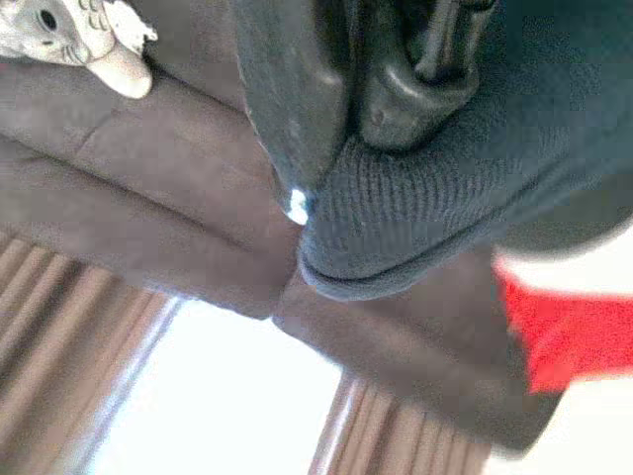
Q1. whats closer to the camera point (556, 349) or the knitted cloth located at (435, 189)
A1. The knitted cloth located at (435, 189).

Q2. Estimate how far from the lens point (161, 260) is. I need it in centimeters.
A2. It's 85.9cm away.

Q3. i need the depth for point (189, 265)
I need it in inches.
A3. Approximately 34.0in.

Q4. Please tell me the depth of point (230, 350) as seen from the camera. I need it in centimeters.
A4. The depth is 110.0cm.

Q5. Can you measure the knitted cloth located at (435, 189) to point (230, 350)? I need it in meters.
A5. I'd say 1.115m.

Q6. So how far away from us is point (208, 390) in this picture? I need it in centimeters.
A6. Approximately 105.0cm.

